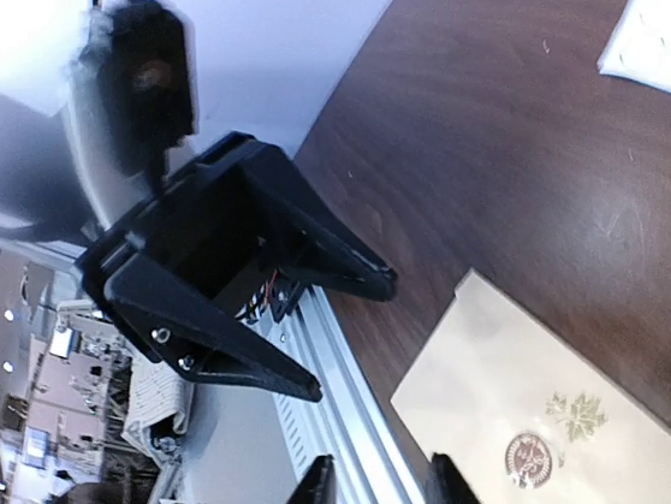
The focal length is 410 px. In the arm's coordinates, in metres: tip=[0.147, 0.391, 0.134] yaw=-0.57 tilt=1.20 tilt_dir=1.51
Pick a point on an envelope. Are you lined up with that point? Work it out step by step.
Envelope: pixel (563, 457)
Spot straight below the gripper: (594, 452)
Gap right in the picture ≈ -0.017 m
Gap up in the picture ≈ 0.001 m
Picture right, in the arm's axes = (cos(yaw), sin(yaw)) = (cos(-0.57), sin(-0.57)) = (0.842, -0.540)
Picture up, in the arm's axes = (-sin(yaw), cos(yaw)) = (0.540, 0.842)
Move = gap right · picture right + gap up · picture up = -0.017 · (0.842, -0.540) + 0.001 · (0.540, 0.842) = (-0.014, 0.010) m
Target = tip + move = (0.147, 0.391) + (-0.014, 0.010) = (0.133, 0.401) m
Distance to move = √((-0.014)² + 0.010²) = 0.017 m
Lined up (within 0.02 m)? 0.017 < 0.02, so yes
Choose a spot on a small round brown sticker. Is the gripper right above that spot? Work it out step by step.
Small round brown sticker: pixel (528, 456)
Spot straight below the gripper: (594, 452)
Gap right in the picture ≈ -0.038 m
Gap up in the picture ≈ 0.004 m
Picture right, in the arm's axes = (cos(yaw), sin(yaw)) = (cos(-0.57), sin(-0.57)) = (0.842, -0.540)
Picture up, in the arm's axes = (-sin(yaw), cos(yaw)) = (0.540, 0.842)
Move = gap right · picture right + gap up · picture up = -0.038 · (0.842, -0.540) + 0.004 · (0.540, 0.842) = (-0.030, 0.024) m
Target = tip + move = (0.147, 0.391) + (-0.030, 0.024) = (0.117, 0.415) m
Distance to move = √((-0.030)² + 0.024²) = 0.038 m
Lined up (within 0.02 m)? 0.038 ≥ 0.02, so no
